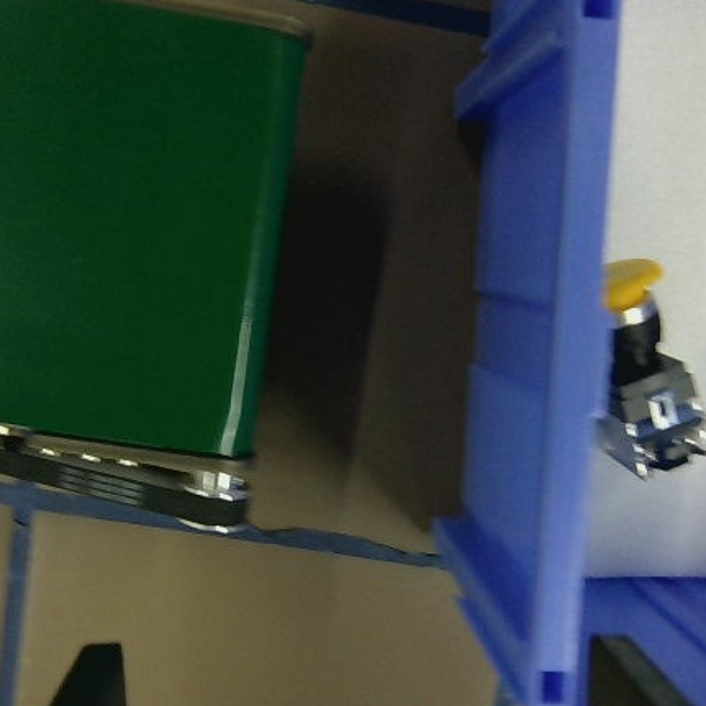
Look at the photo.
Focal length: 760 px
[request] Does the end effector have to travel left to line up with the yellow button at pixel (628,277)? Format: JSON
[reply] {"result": false}
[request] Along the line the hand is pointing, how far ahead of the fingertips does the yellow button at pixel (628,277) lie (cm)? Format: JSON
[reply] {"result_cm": 14.2}
